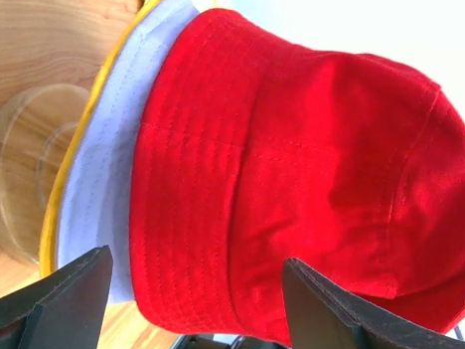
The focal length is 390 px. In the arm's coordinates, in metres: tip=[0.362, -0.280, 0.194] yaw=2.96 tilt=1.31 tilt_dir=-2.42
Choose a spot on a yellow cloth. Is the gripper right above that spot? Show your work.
Yellow cloth: pixel (49, 229)
Going straight down, the gripper lands at: (49, 248)
Gap right in the picture: about 0.003 m
Gap up in the picture: about 0.009 m
Picture right, in the arm's axes = (cos(yaw), sin(yaw)) = (cos(2.96), sin(2.96)) = (-0.984, 0.181)
Picture up, in the arm's axes = (-sin(yaw), cos(yaw)) = (-0.181, -0.984)
Move = gap right * picture right + gap up * picture up = 0.003 * (-0.984, 0.181) + 0.009 * (-0.181, -0.984) = (-0.005, -0.008) m
Target = tip + move = (0.362, -0.280) + (-0.005, -0.008) = (0.357, -0.288) m
Distance to move = sqrt((-0.005)^2 + (-0.008)^2) = 0.009 m
Lined up (within 0.02 m)? 0.009 < 0.02, so yes
